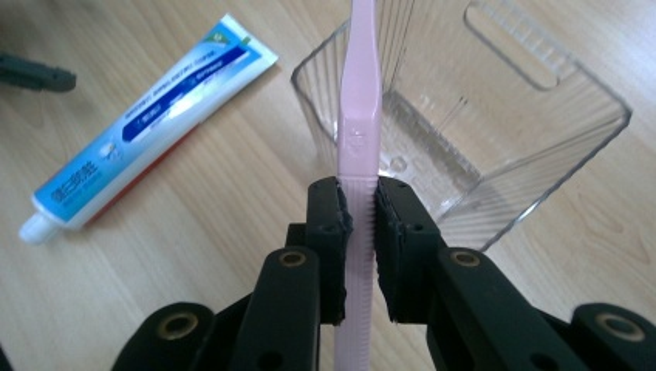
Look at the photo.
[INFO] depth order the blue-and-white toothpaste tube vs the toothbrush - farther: The blue-and-white toothpaste tube.
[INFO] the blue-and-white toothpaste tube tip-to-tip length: 209 mm.
